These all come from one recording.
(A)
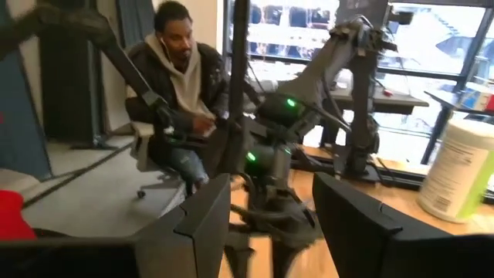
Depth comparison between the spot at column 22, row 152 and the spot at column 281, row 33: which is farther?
The spot at column 281, row 33.
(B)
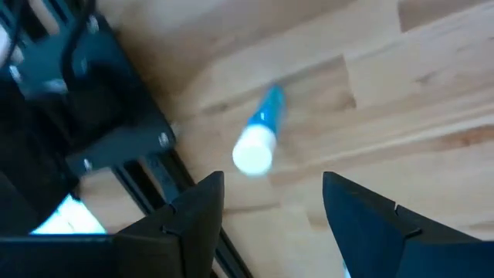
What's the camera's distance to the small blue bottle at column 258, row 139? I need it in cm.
14 cm.
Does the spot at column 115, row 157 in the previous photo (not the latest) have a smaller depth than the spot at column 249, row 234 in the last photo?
No.
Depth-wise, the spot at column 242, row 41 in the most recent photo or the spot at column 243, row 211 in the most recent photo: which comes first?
The spot at column 242, row 41 in the most recent photo.
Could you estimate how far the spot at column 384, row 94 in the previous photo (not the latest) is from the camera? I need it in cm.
111 cm.
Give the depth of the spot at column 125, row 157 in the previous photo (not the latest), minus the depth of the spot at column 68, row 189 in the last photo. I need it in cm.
208 cm.
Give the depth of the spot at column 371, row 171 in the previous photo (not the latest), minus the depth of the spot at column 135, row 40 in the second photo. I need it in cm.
50 cm.
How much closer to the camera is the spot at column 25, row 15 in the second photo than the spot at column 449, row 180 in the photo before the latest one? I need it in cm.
33 cm.
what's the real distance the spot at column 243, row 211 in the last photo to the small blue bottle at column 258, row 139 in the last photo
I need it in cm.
17 cm.
